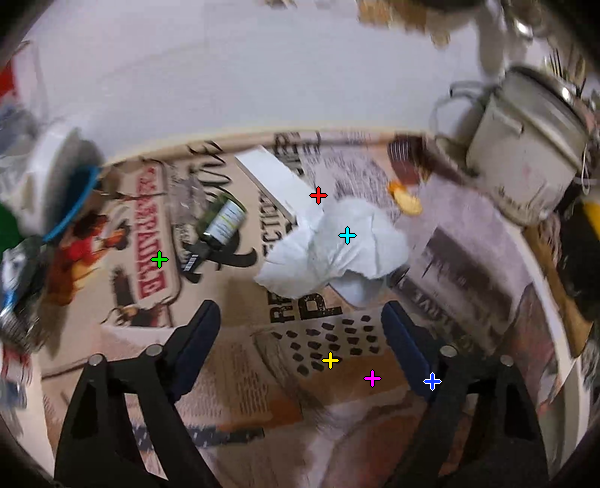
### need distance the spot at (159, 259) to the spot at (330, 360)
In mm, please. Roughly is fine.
219

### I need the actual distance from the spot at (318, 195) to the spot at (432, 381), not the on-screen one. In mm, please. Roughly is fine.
255

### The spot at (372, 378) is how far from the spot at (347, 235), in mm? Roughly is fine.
134

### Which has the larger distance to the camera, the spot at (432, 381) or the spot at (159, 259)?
spot at (159, 259)

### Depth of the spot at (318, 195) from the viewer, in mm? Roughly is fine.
289

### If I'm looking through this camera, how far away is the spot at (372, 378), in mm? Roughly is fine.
178

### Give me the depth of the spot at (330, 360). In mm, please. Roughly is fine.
189

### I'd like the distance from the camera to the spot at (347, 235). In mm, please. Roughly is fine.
185

